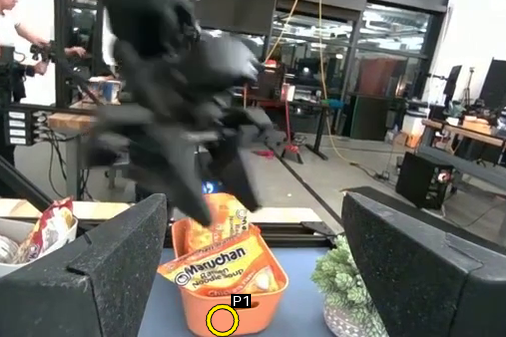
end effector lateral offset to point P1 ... 2.2 cm to the left
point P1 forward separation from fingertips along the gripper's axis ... 21.6 cm
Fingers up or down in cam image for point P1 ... down
